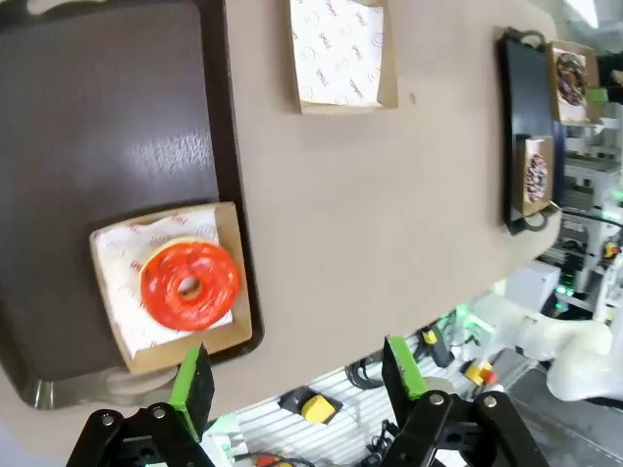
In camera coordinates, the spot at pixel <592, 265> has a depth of 178.3 cm.
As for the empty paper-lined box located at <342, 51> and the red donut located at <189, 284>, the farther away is the empty paper-lined box.
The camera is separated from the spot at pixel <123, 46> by 25.9 cm.
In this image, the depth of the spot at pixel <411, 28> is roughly 42.2 cm.
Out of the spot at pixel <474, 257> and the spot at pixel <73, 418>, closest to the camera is the spot at pixel <73, 418>.
